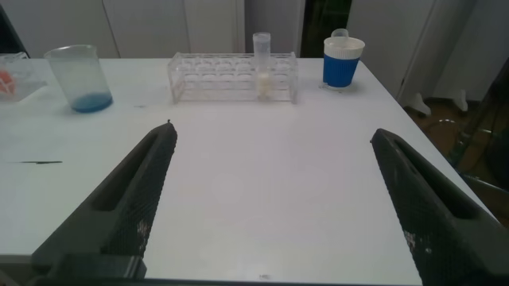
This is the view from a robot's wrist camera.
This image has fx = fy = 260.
The estimated length of the cup at (343, 48) is 0.108 m.
The real-world width of the cup at (343, 48) is close to 0.067 m.
Along the camera's viewing axis, the cup at (343, 48) is 0.502 m out.
